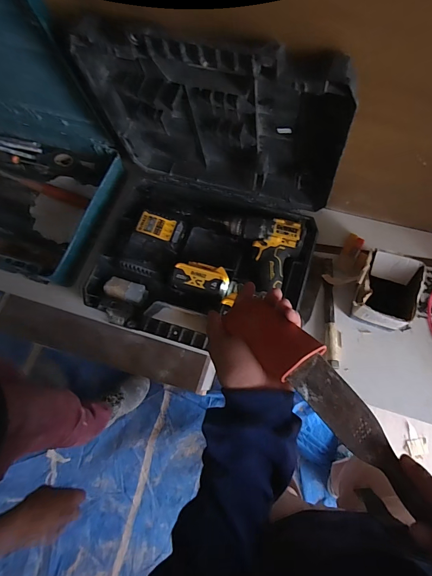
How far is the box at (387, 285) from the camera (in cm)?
65.6
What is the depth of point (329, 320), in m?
0.679
